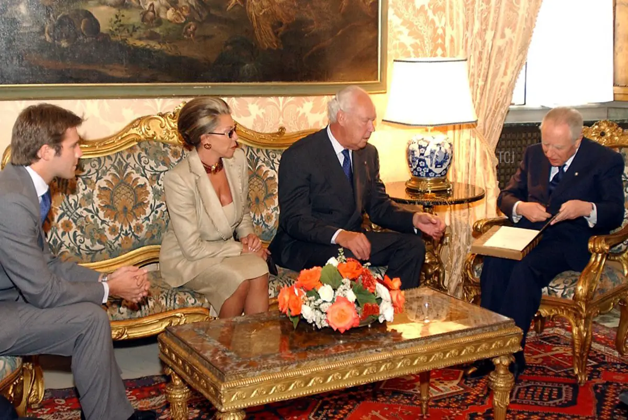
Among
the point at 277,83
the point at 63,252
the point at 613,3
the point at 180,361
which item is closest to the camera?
the point at 180,361

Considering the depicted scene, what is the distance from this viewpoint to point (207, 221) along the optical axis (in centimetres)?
415

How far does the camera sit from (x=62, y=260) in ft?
13.6

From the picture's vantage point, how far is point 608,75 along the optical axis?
6.26 m

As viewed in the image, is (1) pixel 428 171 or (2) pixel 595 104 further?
(2) pixel 595 104

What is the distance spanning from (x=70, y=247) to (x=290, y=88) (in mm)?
1762

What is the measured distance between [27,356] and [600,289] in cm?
300

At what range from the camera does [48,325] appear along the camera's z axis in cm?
328

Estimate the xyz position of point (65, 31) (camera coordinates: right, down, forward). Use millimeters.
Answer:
(-1379, -993, 4297)

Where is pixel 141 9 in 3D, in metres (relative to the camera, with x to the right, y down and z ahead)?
(-1.00, -1.15, 4.46)

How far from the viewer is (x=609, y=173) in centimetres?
442

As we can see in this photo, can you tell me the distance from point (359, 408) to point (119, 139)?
1999mm

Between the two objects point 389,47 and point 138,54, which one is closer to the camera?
point 138,54

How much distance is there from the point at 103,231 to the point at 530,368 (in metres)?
2.55

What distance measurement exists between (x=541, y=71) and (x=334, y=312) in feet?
13.3

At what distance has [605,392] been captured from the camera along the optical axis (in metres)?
4.09

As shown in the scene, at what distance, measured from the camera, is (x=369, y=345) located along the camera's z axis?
302cm

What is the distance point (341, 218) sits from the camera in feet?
14.9

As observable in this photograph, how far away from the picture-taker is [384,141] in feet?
18.2

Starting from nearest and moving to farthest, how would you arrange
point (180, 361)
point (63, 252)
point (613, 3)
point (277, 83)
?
point (180, 361) → point (63, 252) → point (277, 83) → point (613, 3)

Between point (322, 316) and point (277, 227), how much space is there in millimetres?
1733

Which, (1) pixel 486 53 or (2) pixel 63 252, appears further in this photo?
(1) pixel 486 53

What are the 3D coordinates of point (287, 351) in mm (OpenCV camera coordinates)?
(-101, 539, 2951)
